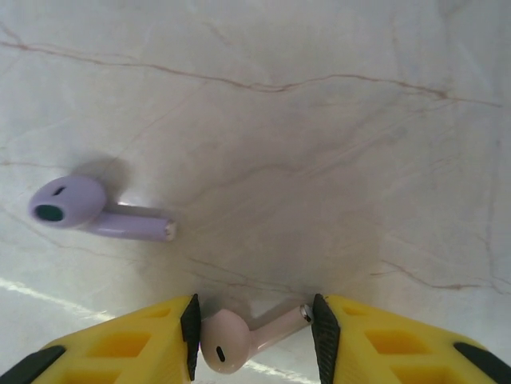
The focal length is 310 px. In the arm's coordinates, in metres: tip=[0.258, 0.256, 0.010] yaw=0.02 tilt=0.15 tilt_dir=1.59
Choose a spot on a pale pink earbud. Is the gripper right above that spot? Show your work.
Pale pink earbud: at (227, 342)
Going straight down, the gripper lands at: (256, 311)
Offset right in the picture ≈ -0.008 m
Offset up in the picture ≈ -0.004 m
Picture right, in the arm's axes = (cos(yaw), sin(yaw)) = (cos(0.02), sin(0.02)) = (1.000, 0.020)
Picture up, in the arm's axes = (-sin(yaw), cos(yaw)) = (-0.020, 1.000)
Move = offset right × picture right + offset up × picture up = -0.008 × (1.000, 0.020) + (-0.004) × (-0.020, 1.000) = (-0.008, -0.004) m
New position = tip + move = (0.258, 0.256) + (-0.008, -0.004) = (0.250, 0.252) m
Length of the move = √((-0.008)² + (-0.004)²) = 0.009 m
Lined up (within 0.02 m)? 0.009 < 0.02, so yes
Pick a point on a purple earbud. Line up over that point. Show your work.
Purple earbud: at (80, 206)
Going straight down, the gripper lands at: (256, 311)
Offset right in the picture ≈ -0.039 m
Offset up in the picture ≈ 0.038 m
Picture right, in the arm's axes = (cos(yaw), sin(yaw)) = (cos(0.02), sin(0.02)) = (1.000, 0.020)
Picture up, in the arm's axes = (-sin(yaw), cos(yaw)) = (-0.020, 1.000)
Move = offset right × picture right + offset up × picture up = -0.039 × (1.000, 0.020) + 0.038 × (-0.020, 1.000) = (-0.040, 0.037) m
New position = tip + move = (0.258, 0.256) + (-0.040, 0.037) = (0.218, 0.293) m
Length of the move = √((-0.040)² + 0.037²) = 0.054 m
Lined up before moving (within 0.02 m)? 0.054 ≥ 0.02, so no
